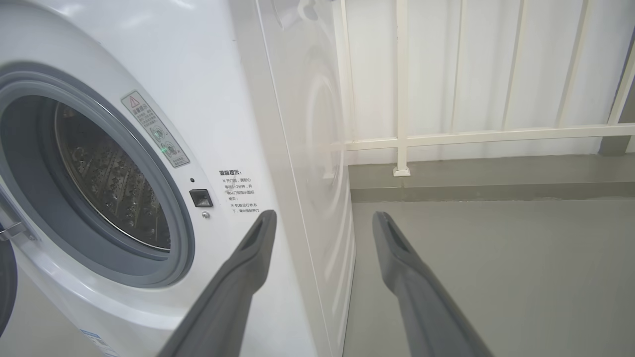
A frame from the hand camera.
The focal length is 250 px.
Q1. how far is it pixel column 577, row 280 to pixel column 493, row 56
A: 171.3 inches
B: 42.6 inches
C: 21.2 inches
D: 85.4 inches
A1. C

Q2. Has pixel column 418, row 216 got more than 60 inches of space between it and the camera?
A: Yes
B: No
A2. B

Q3. For this photo, is pixel column 493, row 56 or pixel column 297, row 89 closer to the camera?
A: pixel column 297, row 89
B: pixel column 493, row 56
A3. A

